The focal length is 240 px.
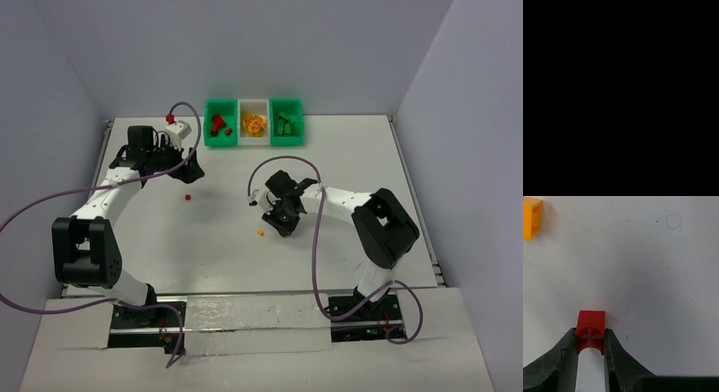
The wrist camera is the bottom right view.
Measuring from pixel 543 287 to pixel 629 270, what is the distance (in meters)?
0.05

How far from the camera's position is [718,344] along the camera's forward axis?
15.9 centimetres

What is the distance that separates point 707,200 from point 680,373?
117 mm

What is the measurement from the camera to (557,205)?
114mm

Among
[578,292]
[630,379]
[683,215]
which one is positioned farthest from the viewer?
[578,292]

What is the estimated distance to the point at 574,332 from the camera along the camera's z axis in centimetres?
13.2

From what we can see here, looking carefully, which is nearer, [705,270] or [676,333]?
[705,270]

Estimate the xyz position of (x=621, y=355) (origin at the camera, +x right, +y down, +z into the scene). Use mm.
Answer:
(0, 26, 97)

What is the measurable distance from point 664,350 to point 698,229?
0.08 m

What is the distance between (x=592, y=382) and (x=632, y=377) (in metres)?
0.12

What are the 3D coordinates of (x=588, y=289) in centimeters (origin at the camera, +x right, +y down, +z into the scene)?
(-1.9, -0.3, 13.8)

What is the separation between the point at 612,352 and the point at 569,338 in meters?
0.03

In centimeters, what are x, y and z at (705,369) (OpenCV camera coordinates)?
(6.0, 5.4, 17.1)

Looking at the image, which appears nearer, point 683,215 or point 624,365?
point 624,365

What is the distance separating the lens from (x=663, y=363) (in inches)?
6.63

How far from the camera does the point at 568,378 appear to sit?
0.11 meters

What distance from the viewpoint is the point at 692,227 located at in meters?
0.12

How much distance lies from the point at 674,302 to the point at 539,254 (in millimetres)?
82

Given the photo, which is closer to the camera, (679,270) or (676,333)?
(679,270)

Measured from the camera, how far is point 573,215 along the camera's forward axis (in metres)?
0.12

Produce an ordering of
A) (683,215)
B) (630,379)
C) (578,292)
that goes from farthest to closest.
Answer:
(578,292) → (683,215) → (630,379)

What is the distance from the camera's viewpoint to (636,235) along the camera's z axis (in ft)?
0.40

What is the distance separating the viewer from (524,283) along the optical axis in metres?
0.14
